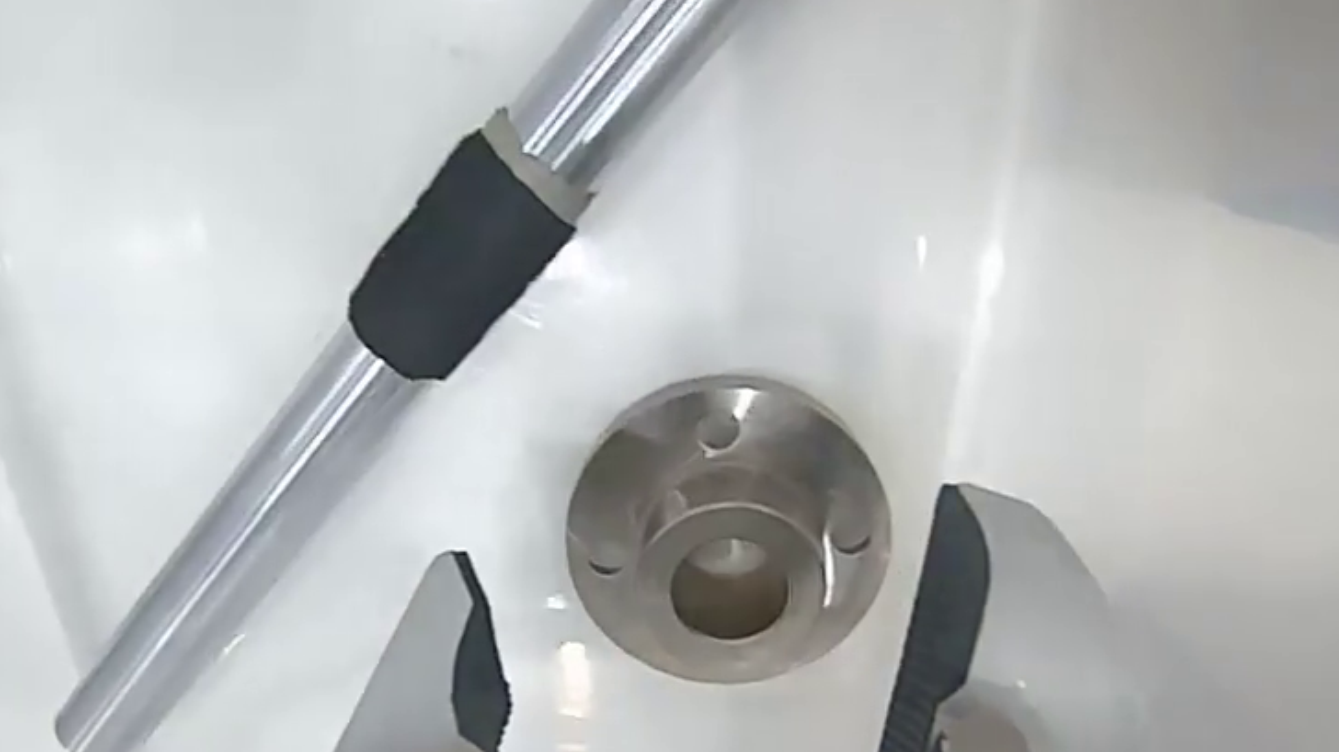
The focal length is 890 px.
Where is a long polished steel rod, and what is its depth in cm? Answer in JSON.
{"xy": [504, 203], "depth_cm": 12.8}
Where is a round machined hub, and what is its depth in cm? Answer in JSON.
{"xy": [725, 519], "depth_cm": 15.8}
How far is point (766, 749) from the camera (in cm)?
19.7
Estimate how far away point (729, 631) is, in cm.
16.7
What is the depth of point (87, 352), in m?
0.16
